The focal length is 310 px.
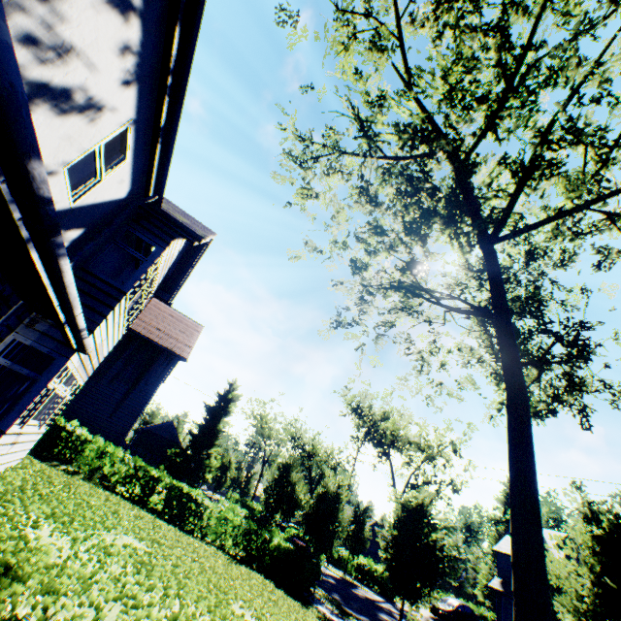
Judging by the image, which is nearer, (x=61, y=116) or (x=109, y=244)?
(x=61, y=116)

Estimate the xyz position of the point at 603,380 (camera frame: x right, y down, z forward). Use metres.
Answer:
(8.40, 2.02, 8.91)

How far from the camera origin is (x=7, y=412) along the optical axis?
20.2 ft

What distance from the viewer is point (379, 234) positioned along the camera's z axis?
13.5 meters

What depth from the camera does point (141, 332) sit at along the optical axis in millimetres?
19203

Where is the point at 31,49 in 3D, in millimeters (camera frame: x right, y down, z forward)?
(-2788, -2614, 3104)

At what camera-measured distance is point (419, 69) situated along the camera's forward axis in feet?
30.4

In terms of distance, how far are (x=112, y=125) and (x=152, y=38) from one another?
1.43m

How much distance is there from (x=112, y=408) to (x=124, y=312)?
461 inches

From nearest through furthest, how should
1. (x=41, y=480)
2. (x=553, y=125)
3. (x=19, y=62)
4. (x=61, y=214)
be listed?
(x=19, y=62)
(x=61, y=214)
(x=41, y=480)
(x=553, y=125)

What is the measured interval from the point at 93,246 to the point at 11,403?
3651 mm

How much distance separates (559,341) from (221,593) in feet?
40.2

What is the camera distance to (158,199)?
802 centimetres

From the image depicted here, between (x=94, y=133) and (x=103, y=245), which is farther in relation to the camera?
(x=103, y=245)

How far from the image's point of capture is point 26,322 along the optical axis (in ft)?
21.5

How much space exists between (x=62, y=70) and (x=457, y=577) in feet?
337

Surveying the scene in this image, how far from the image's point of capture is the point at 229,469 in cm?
4188

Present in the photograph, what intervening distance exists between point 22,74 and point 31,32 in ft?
1.34

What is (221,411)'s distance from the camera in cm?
4031

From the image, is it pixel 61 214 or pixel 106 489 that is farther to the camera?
pixel 106 489

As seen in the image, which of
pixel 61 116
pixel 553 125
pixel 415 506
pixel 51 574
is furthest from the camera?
pixel 415 506

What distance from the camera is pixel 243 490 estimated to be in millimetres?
56562

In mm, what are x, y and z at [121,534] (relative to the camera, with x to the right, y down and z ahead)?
(-4957, 5875, 8156)
